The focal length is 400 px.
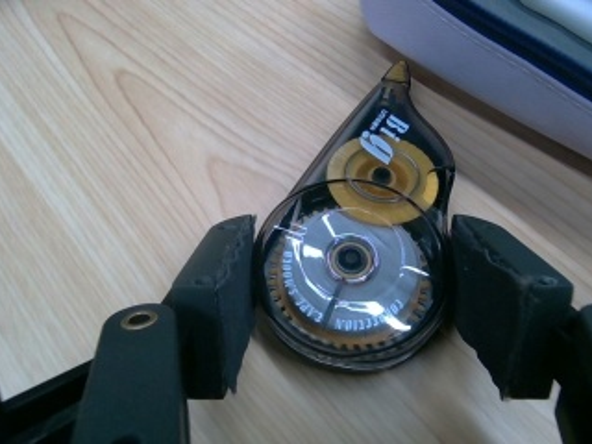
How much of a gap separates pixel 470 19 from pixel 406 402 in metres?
0.098

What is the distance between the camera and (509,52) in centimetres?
10.0

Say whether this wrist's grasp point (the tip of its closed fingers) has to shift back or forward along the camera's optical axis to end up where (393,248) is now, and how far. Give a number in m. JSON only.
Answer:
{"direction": "back", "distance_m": 0.024}

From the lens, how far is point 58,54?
16.3 cm

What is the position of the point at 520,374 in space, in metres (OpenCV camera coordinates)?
(0.038, 0.026, 0.066)

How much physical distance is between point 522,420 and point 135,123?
0.474 ft

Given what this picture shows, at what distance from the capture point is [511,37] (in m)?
0.097

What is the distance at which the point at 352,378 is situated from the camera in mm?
96

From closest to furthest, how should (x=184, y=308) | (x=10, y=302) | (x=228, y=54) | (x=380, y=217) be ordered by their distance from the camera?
(x=184, y=308), (x=380, y=217), (x=10, y=302), (x=228, y=54)

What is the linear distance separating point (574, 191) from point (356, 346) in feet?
0.298

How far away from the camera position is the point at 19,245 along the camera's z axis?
0.395ft

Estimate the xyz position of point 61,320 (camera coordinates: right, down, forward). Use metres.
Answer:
(-0.061, 0.026, 0.108)

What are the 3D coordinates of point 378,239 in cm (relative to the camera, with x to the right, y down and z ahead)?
(1.8, 0.4, 8.8)

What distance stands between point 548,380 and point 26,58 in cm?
20.0

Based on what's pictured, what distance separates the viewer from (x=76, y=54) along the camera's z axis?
16.2cm

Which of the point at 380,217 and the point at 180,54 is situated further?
the point at 180,54

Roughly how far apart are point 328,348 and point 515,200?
0.258 ft

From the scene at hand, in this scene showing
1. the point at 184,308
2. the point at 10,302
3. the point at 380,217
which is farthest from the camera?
the point at 10,302

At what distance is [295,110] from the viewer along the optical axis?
141 millimetres

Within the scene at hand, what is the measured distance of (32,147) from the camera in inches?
5.48

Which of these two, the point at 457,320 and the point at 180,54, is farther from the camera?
the point at 180,54

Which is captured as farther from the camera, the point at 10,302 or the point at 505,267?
the point at 10,302

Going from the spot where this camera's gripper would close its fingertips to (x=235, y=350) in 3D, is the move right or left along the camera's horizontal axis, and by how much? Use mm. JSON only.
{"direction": "left", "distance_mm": 26}

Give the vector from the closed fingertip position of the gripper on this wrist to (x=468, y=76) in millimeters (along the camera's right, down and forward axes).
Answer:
(36, -51, 4)

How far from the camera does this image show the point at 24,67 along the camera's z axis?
0.160 m

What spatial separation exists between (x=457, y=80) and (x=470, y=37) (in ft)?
0.057

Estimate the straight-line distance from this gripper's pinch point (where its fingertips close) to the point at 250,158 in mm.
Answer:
47
